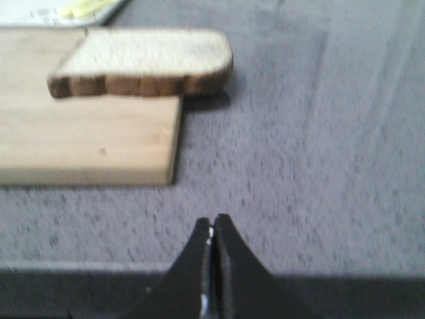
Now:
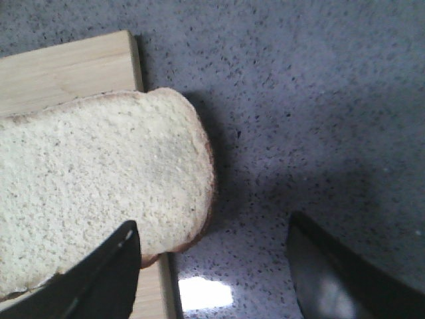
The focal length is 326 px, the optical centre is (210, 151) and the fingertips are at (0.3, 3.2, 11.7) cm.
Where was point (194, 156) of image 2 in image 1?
[220, 50]
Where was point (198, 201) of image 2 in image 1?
[218, 61]
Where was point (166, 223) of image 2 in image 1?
[194, 65]
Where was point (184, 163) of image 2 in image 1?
[213, 51]
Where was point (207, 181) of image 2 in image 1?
[227, 57]
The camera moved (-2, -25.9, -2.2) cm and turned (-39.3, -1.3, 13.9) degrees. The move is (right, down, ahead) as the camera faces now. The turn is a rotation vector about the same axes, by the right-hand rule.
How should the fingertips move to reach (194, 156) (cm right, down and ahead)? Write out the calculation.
Match in image 1: (220, 50)
Lens distortion: small
With the camera's turn undone = (220, 50) rotated by (39.3, 1.3, -13.9) degrees = (154, -338)
Parallax in y = -338 - 156 = -494 px
Pixels from centre = -338 - 151 = -489 px
Depth = (focal length * move down - pixels from centre * move ahead) / parallax = (326 * (-25.9) - (-489) * (-2.2)) / (-494) = (-8443.4 - 1075.8) / (-494) = -9519.2 / (-494) = 19.3 cm
Right of the camera = (x - centre x) * depth / focal length = (194 - 210) * 19.3 / 326 = -0.9 cm
Down from the camera = (y - centre y) * depth / focal length = (156 - 151) * 19.3 / 326 = 0.3 cm
From the fingertips = (right, down, depth) - fingertips = (-0.9, 0.3, 19.3) - (0.3, 3.2, 11.7) = (-1.2, -2.9, 7.6) cm
Between the fingers? no
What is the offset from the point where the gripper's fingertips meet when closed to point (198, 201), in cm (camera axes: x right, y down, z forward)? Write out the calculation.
Match in image 1: (218, 61)
Lens distortion: small
With the camera's turn undone = (218, 61) rotated by (39.3, 1.3, -13.9) degrees = (157, -306)
Parallax in y = -306 - 201 = -507 px
Pixels from centre = -306 - 151 = -457 px
Depth = (focal length * move down - pixels from centre * move ahead) / parallax = (326 * (-25.9) - (-457) * (-2.2)) / (-507) = (-8443.4 - 1005.4) / (-507) = -9448.8 / (-507) = 18.6 cm
Right of the camera = (x - centre x) * depth / focal length = (198 - 210) * 18.6 / 326 = -0.7 cm
Down from the camera = (y - centre y) * depth / focal length = (201 - 151) * 18.6 / 326 = 2.9 cm
From the fingertips = (right, down, depth) - fingertips = (-0.7, 2.9, 18.6) - (0.3, 3.2, 11.7) = (-1.0, -0.3, 6.9) cm
Between the fingers? no
